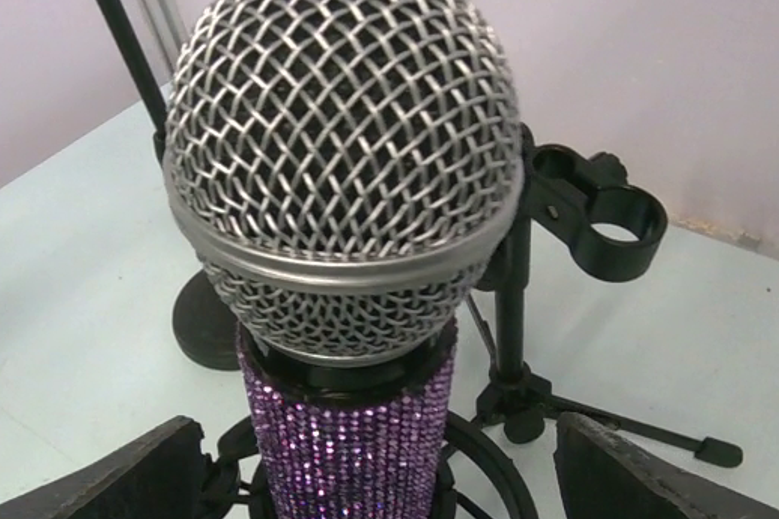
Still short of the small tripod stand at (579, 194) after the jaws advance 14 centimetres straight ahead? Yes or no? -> No
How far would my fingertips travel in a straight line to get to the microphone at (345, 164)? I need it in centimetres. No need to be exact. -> Approximately 8 centimetres
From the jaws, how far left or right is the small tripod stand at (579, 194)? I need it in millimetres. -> Right by 69 millimetres
